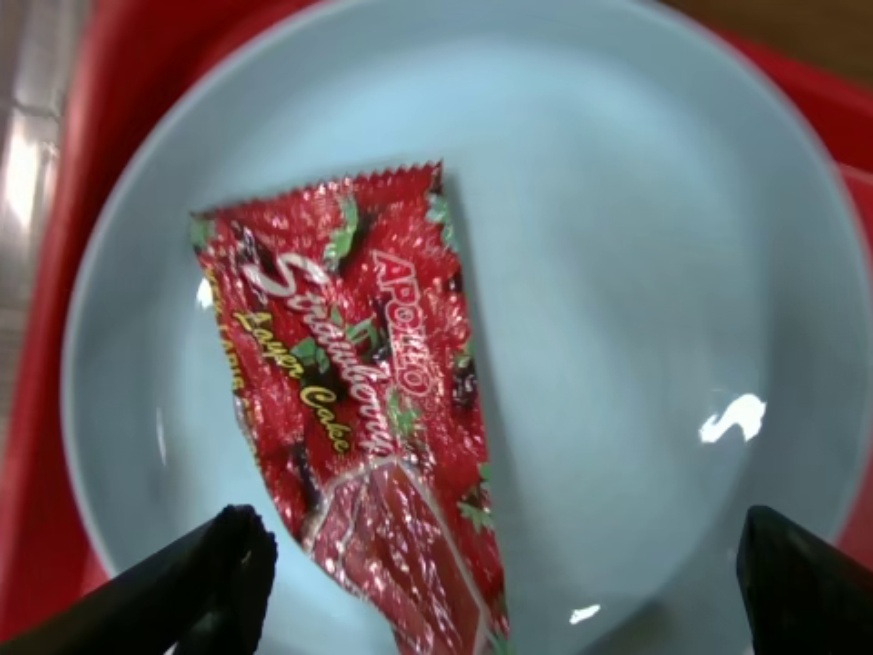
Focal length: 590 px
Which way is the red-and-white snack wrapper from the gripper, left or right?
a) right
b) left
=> b
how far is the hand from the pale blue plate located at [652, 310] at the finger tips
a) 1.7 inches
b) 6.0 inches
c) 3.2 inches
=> c
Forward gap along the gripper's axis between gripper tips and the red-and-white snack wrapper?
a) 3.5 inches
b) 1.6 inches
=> b
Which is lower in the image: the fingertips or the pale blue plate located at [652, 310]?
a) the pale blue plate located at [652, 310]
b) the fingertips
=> b
